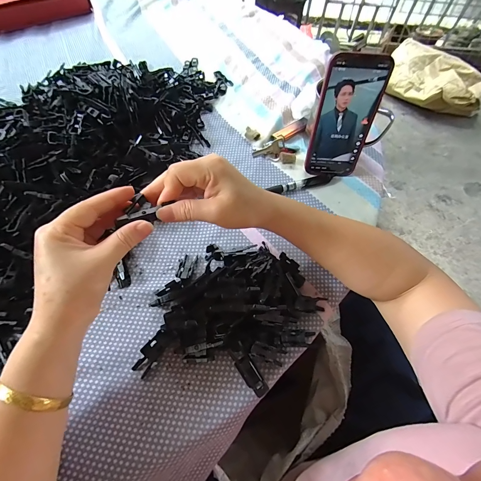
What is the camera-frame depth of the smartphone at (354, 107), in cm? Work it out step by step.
Opposite edges: (368, 53), (341, 176)
Real span across the view ≈ 16.8 cm
Span in the image = √((368 - 341)² + (176 - 53)²) = 126 px
Focal length ≈ 280 px
Distance from the camera = focal length × real span / span in the image = 280 × 16.8 / 126 = 37.3 cm
